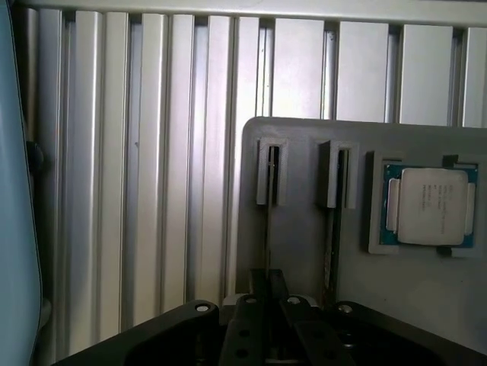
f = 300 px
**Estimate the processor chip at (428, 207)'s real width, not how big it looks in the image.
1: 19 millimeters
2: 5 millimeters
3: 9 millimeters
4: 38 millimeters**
4

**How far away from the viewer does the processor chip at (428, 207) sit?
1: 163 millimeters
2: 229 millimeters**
1

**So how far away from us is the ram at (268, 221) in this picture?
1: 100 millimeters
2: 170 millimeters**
2

